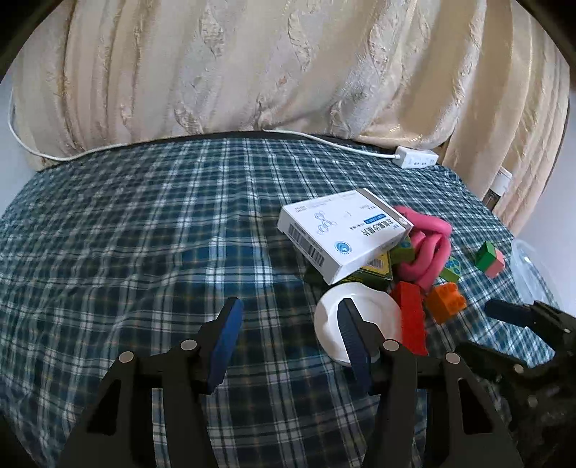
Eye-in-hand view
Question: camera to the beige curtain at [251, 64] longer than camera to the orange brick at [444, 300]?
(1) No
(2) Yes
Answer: 2

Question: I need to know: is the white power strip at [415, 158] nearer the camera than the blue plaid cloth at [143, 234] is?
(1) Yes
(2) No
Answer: 2

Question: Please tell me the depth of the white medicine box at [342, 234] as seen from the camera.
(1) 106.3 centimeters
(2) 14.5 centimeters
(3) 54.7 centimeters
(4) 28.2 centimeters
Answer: 2

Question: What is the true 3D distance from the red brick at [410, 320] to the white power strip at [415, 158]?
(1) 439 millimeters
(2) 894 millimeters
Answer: 1

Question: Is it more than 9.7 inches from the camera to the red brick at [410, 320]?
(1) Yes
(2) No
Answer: 2

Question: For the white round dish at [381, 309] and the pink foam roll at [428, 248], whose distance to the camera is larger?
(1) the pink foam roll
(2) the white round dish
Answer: 1

